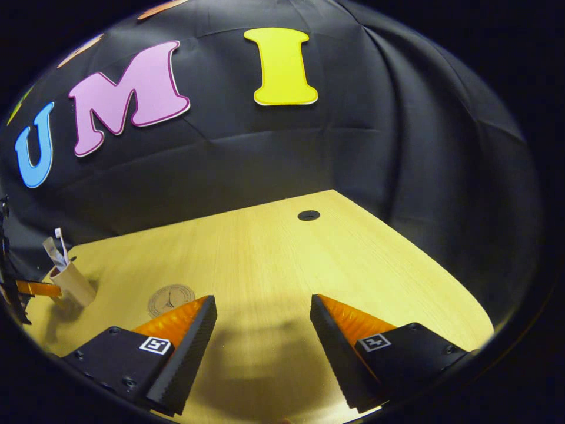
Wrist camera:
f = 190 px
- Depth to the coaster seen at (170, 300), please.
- It's about 0.214 m away.
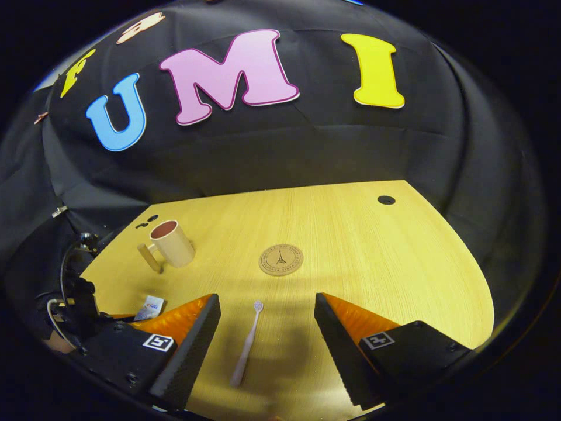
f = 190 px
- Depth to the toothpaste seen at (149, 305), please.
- It's about 0.255 m away.
